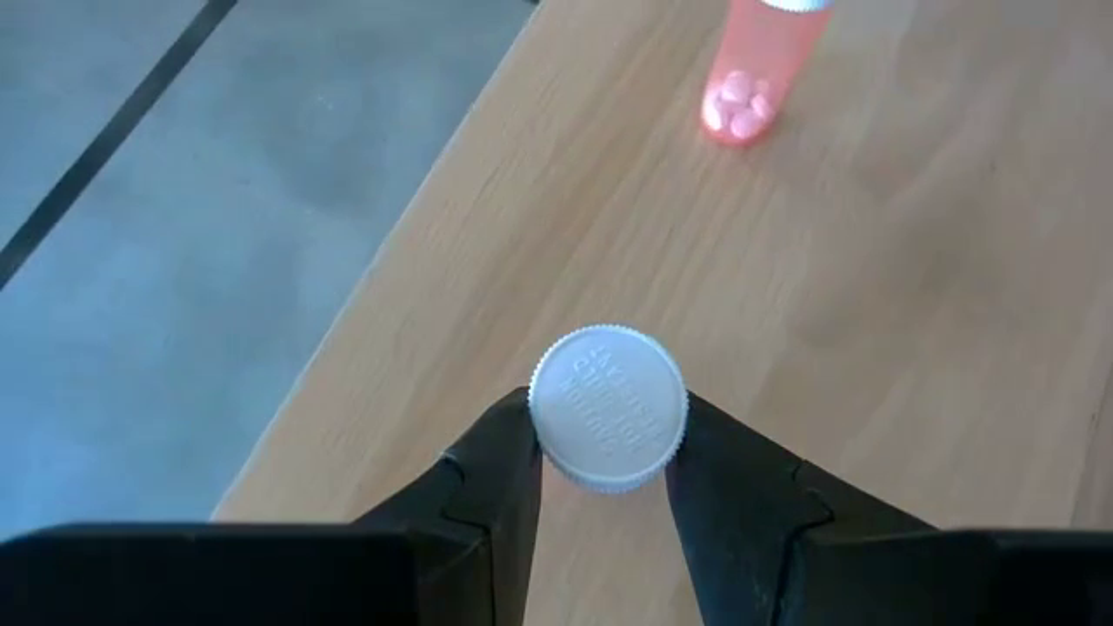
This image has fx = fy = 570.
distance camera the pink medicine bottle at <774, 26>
Roughly 13.0 centimeters.
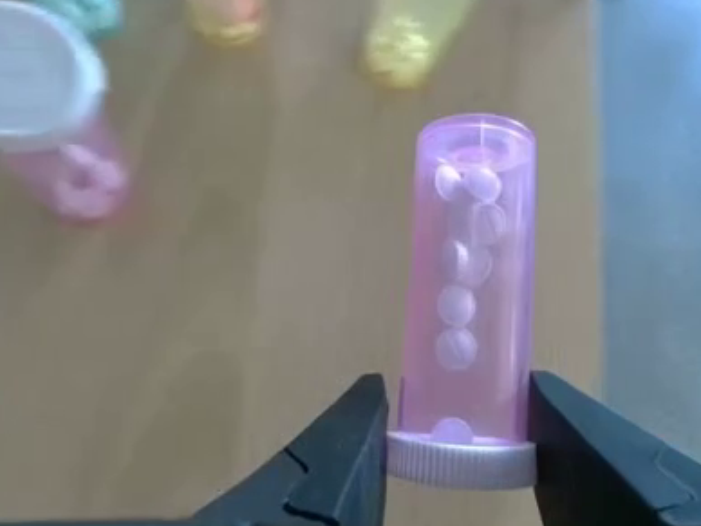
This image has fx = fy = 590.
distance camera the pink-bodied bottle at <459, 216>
Roughly 11.3 centimeters.
